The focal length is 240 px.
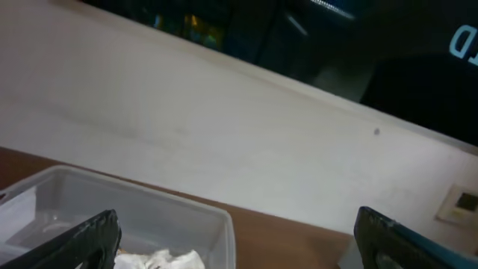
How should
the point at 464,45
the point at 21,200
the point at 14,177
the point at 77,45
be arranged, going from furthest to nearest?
the point at 464,45 > the point at 77,45 > the point at 14,177 > the point at 21,200

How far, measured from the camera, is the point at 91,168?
2.029 ft

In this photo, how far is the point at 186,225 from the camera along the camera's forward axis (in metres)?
0.45

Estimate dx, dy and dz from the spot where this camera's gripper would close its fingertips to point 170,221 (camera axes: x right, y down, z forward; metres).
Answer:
(-0.127, 0.127, 0.355)

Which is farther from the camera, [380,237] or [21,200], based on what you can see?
[21,200]

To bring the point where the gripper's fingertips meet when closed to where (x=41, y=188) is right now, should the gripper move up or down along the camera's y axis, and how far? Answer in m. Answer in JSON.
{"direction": "down", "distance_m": 0.049}

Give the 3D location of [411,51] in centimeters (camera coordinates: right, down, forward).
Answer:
(47.4, -23.0, 65.9)

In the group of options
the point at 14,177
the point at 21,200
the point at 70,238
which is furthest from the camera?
the point at 14,177

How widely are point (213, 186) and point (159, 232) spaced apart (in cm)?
23.6

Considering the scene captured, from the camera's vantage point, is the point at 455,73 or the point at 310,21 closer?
the point at 310,21

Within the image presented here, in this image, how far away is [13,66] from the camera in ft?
1.78

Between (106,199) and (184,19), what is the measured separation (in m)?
0.42

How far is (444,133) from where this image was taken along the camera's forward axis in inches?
29.15

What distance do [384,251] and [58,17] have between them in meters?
0.70

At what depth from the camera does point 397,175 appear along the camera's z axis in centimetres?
74.6

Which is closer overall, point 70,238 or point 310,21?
point 70,238

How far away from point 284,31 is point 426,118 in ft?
1.68

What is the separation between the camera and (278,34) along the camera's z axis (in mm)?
600

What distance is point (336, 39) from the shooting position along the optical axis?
0.62 meters

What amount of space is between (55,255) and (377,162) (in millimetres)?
809

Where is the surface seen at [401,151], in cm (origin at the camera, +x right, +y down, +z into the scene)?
(49.0, 4.9, 72.6)

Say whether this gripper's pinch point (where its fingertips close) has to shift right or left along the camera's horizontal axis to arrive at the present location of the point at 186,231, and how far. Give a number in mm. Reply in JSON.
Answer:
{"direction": "left", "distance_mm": 99}

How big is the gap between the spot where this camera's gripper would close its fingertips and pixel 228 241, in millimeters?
316

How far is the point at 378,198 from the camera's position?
29.87 inches

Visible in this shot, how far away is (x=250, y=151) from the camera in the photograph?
0.66 m

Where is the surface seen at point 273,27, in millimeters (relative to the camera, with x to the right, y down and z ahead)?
(84, -263, 594)

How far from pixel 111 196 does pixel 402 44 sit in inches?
31.07
